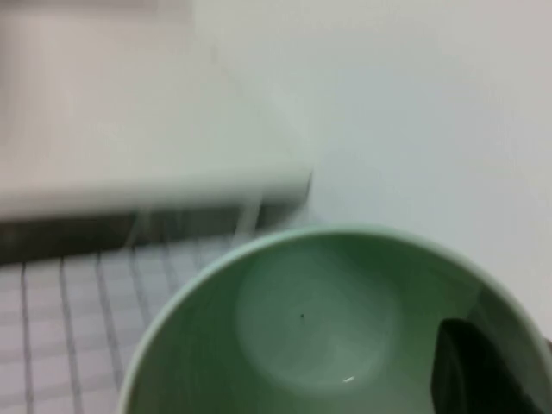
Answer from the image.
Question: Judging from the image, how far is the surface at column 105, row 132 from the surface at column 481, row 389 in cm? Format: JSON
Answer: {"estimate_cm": 80.2}

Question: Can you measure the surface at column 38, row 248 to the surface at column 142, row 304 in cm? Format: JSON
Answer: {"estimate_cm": 21.4}

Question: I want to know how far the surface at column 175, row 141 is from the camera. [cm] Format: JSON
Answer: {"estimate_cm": 84.8}

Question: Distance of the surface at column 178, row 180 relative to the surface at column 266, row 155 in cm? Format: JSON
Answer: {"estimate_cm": 18.4}

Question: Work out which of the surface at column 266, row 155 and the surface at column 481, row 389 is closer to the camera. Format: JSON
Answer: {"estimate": "surface at column 481, row 389"}

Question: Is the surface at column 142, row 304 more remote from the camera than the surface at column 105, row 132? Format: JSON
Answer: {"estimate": false}

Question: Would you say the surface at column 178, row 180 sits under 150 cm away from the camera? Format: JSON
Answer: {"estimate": true}

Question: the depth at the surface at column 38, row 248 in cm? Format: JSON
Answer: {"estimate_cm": 71.2}

